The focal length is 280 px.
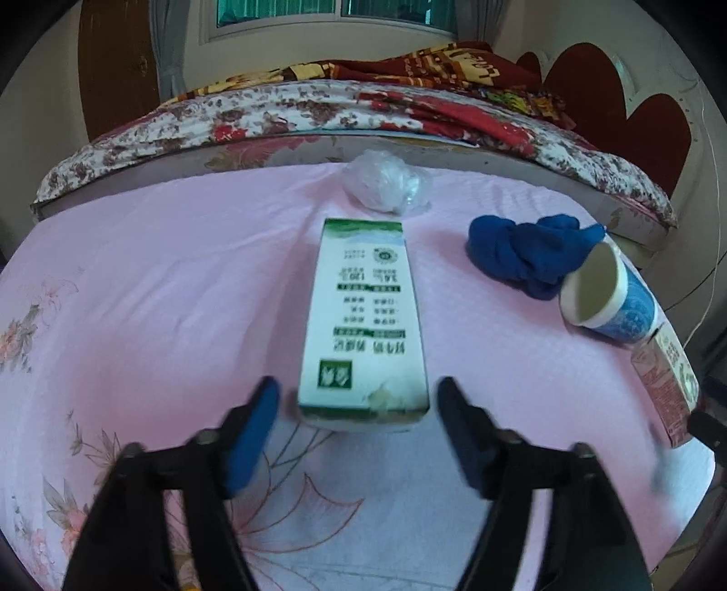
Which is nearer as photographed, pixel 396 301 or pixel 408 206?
pixel 396 301

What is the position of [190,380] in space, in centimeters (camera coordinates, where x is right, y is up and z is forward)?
(-9.7, -4.2, 13.8)

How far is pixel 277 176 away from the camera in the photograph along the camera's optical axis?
1.021 feet

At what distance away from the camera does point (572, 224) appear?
0.154 meters

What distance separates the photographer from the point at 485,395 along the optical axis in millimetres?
143

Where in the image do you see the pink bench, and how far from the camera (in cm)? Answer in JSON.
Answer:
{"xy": [136, 272], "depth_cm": 19.3}

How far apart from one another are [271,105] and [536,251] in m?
0.406

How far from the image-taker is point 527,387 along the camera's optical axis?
146mm

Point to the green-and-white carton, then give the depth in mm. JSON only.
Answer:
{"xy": [363, 318], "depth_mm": 129}

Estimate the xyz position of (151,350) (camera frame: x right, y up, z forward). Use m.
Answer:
(-0.137, -0.027, 0.147)

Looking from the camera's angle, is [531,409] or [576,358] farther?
[576,358]

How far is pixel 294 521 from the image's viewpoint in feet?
0.320

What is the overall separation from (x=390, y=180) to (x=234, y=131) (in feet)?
0.944

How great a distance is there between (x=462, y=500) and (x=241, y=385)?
131 mm

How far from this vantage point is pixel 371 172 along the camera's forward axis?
0.222 metres

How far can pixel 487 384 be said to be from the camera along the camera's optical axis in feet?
0.486

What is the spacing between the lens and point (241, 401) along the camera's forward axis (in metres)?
0.134

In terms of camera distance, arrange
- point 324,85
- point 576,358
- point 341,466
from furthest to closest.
point 324,85, point 576,358, point 341,466
